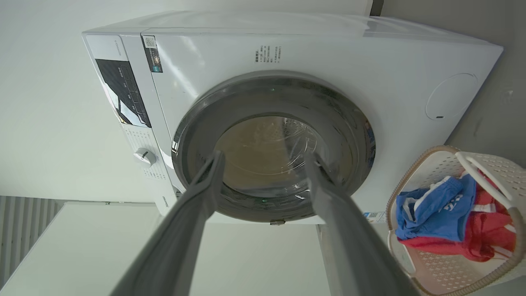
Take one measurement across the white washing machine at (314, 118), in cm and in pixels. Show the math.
True size: about 80.3 cm
Endpoints: (115, 114), (457, 122)
Apparent size = sqrt((457 - 115)^2 + (122 - 114)^2) = 342 px
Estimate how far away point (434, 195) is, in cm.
41.8
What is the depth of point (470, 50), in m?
0.370
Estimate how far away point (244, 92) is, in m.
0.365
